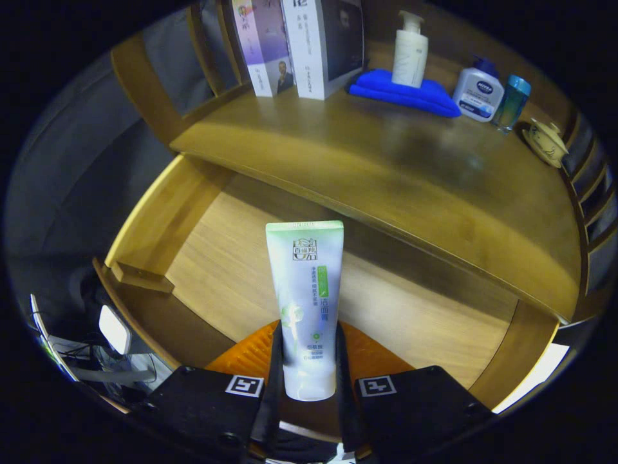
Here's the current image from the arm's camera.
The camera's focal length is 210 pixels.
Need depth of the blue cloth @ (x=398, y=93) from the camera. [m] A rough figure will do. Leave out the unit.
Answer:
0.18
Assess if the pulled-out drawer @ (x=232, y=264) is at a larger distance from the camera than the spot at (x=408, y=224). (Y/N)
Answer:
Y.
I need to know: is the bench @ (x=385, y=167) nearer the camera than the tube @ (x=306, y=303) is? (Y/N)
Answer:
N.
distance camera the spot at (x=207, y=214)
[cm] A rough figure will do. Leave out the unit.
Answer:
29
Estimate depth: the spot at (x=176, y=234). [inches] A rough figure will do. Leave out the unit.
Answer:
10
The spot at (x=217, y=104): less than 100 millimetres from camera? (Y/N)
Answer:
N.
